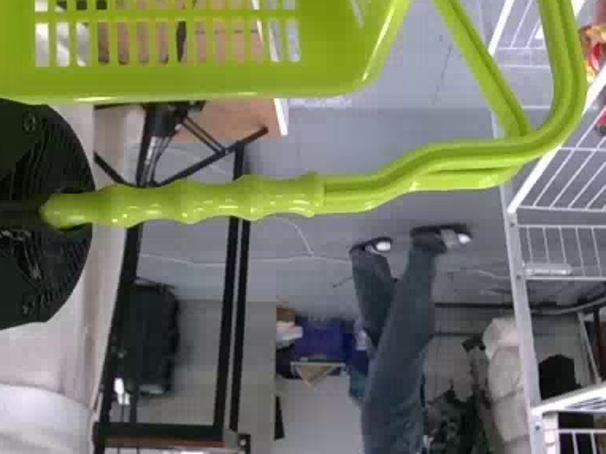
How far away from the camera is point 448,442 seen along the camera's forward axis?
10.654 feet

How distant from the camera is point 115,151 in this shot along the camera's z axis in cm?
148.0

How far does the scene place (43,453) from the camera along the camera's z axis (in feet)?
3.697

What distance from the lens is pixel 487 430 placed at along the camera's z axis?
11.102 feet

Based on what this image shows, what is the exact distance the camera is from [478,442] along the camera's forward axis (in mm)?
3348

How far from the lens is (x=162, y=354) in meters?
4.030

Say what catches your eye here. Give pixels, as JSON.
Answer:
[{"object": "lime green basket", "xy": [175, 84]}]
